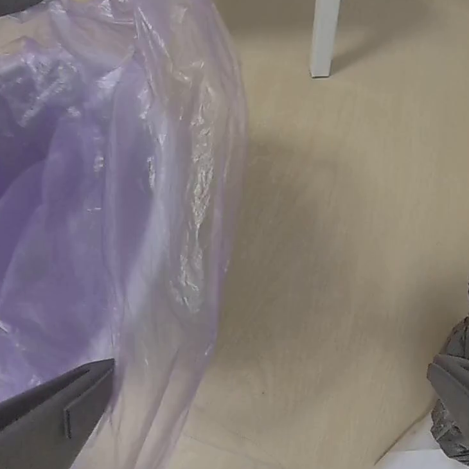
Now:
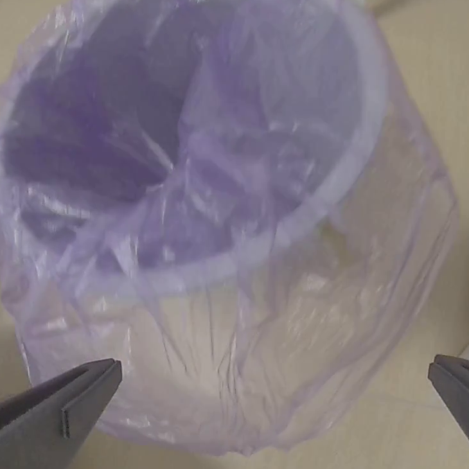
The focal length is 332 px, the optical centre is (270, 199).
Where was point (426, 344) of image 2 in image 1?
[365, 425]
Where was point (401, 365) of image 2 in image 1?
[335, 448]
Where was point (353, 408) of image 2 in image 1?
out of view
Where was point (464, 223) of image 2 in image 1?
[416, 298]
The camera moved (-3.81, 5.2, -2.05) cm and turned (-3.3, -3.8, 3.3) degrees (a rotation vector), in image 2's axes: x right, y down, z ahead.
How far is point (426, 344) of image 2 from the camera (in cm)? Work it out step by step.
Same point in image 1: (365, 425)
Lens distortion: too large to triangulate
Estimated depth: about 31.0 cm
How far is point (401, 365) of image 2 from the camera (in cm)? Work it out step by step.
Same point in image 1: (335, 448)
Lens distortion: too large to triangulate
Estimated depth: about 30.5 cm
